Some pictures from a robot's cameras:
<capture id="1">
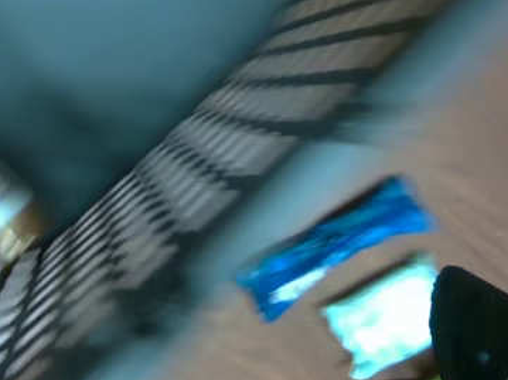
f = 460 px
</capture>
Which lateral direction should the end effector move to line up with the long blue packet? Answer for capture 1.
right
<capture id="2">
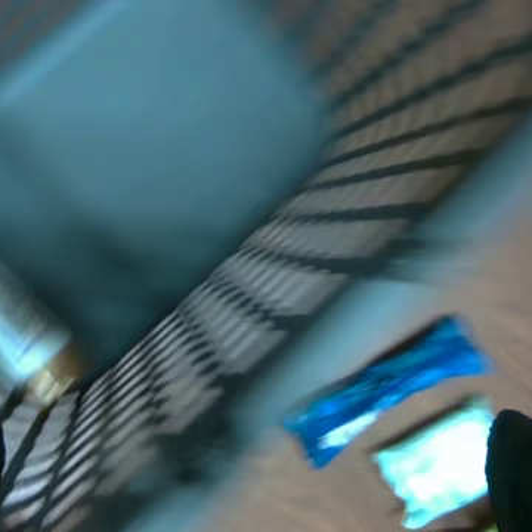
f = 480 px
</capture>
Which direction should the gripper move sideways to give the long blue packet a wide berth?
left
